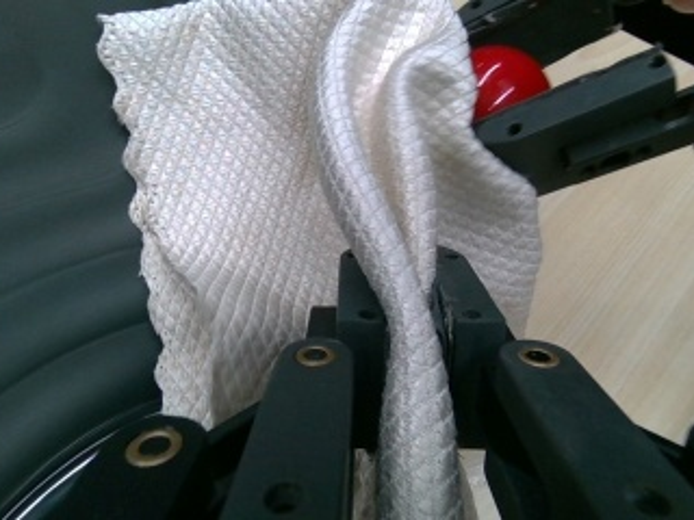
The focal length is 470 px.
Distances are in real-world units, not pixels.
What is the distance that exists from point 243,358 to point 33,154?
12.6cm

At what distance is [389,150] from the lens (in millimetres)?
91

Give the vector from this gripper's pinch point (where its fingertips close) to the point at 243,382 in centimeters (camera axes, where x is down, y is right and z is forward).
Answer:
(2.8, -4.1, 2.2)

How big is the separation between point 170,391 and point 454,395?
0.335ft

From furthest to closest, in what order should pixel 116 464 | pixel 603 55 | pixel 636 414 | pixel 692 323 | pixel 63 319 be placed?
pixel 603 55 → pixel 692 323 → pixel 636 414 → pixel 63 319 → pixel 116 464

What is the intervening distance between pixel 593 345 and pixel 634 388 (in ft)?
0.09

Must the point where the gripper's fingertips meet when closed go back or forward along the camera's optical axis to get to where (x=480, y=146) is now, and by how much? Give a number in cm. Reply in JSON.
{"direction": "back", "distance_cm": 2.4}

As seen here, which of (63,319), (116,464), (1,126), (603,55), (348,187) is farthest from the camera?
(603,55)

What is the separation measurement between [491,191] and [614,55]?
0.35m

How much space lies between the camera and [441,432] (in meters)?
0.07

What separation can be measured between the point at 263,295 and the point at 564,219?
21.0cm

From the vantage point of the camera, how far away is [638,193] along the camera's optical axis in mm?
288

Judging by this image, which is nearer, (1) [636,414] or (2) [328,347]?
(2) [328,347]

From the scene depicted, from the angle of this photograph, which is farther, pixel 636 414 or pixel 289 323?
pixel 636 414

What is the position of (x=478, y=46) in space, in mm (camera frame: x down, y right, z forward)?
(-55, 34, 121)

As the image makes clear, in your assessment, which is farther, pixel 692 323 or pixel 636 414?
pixel 692 323

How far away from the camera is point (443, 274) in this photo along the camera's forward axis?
9.2 cm

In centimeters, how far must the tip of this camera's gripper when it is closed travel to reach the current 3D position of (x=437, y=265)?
2.0

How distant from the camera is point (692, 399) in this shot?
0.22 metres

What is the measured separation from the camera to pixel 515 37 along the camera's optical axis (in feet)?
0.40

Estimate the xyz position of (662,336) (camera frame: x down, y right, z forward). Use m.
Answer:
(0.040, 0.164, 0.240)

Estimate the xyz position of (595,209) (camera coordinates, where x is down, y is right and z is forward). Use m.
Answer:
(-0.031, 0.151, 0.281)

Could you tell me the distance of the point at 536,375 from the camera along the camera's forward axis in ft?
0.22

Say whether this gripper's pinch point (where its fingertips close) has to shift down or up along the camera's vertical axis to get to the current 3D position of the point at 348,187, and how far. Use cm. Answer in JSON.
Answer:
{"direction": "up", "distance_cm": 2.1}

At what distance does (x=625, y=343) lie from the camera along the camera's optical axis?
0.778 feet

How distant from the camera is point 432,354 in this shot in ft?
0.26
